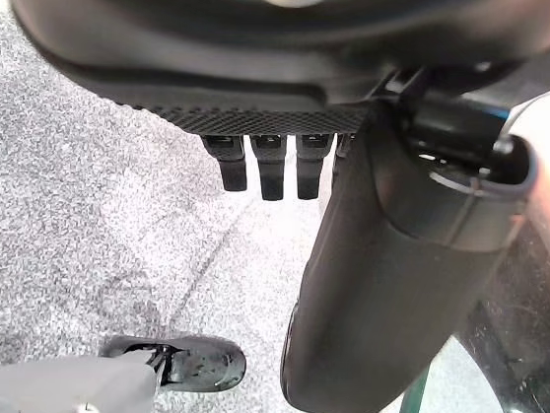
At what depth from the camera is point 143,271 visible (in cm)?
42.8

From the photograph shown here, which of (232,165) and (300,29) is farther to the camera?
(232,165)

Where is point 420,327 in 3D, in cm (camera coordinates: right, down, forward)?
(2.7, 2.3, 5.4)

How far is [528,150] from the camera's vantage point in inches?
1.97

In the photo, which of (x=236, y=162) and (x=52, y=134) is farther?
(x=52, y=134)

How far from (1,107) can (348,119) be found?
56.4 centimetres

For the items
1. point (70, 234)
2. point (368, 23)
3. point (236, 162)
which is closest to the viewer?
point (368, 23)

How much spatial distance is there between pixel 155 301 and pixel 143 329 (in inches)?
1.49

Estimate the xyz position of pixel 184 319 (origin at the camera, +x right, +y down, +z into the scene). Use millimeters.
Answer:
(-126, 159, 420)

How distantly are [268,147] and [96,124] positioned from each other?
17.82 inches

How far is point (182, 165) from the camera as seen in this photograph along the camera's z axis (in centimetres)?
50.6

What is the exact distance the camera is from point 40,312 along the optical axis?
376mm

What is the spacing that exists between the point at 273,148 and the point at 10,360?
42.3 centimetres

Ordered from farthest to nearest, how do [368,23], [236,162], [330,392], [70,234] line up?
[70,234] → [236,162] → [330,392] → [368,23]

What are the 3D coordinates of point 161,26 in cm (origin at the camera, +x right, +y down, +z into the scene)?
(-1.7, -2.7, 4.6)

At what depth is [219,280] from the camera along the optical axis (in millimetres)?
454

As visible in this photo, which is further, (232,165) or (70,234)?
(70,234)

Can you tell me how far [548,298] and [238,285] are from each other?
0.37 metres

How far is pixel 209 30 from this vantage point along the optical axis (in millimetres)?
46

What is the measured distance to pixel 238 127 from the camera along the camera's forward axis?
93 mm

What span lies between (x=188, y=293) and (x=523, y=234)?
394mm

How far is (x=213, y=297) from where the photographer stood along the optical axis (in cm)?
44.2

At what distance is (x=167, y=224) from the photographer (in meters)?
0.46
